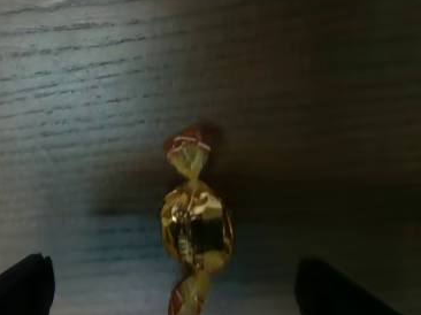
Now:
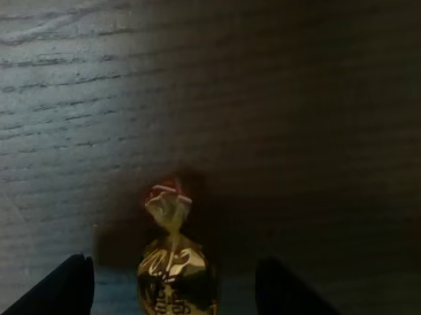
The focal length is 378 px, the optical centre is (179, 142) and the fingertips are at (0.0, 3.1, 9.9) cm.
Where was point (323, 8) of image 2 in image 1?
out of view
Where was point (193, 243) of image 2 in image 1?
[211, 188]
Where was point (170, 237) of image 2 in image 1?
[190, 183]
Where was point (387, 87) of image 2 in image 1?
[392, 46]
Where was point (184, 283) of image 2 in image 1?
[203, 223]
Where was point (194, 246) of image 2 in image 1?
[212, 191]
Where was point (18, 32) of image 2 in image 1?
[54, 0]
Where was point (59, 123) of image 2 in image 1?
[90, 82]
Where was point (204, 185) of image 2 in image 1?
[221, 138]
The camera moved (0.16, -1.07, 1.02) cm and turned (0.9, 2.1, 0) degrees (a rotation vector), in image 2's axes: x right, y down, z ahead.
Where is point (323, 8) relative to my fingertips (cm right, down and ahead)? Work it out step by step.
Match in image 1: out of view, so can't triangulate
Estimated depth ~ 9.1 cm
Right of the camera = (x - centre x) * depth / focal length = (323 - 179) * 9.1 / 378 = 3.5 cm
Down from the camera = (y - centre y) * depth / focal length = (8 - 142) * 9.1 / 378 = -3.2 cm
From the fingertips = (right, down, depth) - fingertips = (3.5, -3.2, 9.1) - (0.0, 3.1, 9.9) = (3.5, -6.3, -0.8) cm
Between the fingers? no
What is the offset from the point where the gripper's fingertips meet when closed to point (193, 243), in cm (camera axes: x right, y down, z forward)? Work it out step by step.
Match in image 1: (211, 188)
Lens distortion: small
Without the rotation = (211, 188) rotated by (-0.9, -2.1, 0) degrees = (197, 194)
Disparity in y = 194 - 243 = -49 px
Pixels from centre = 194 - 142 = 52 px
Depth = (focal length * move down - pixels from centre * move ahead) / disparity = (378 * (-1.07) - 52 * 1.02) / (-49) = (-404.46 - 53.04) / (-49) = -457.5 / (-49) = 9.3 cm
Right of the camera = (x - centre x) * depth / focal length = (193 - 179) * 9.3 / 378 = 0.3 cm
Down from the camera = (y - centre y) * depth / focal length = (243 - 142) * 9.3 / 378 = 2.5 cm
From the fingertips = (right, down, depth) - fingertips = (0.3, 2.5, 9.3) - (0.0, 3.1, 9.9) = (0.3, -0.6, -0.6) cm
Between the fingers? yes
